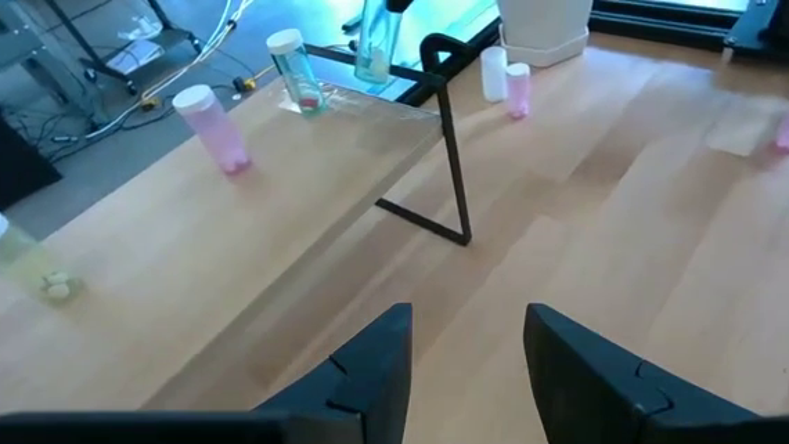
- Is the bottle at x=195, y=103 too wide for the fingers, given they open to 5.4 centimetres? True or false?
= False.
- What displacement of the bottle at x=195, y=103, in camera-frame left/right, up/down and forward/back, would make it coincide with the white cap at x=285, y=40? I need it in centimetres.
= 5.1 to the right, 5.8 up and 3.4 forward
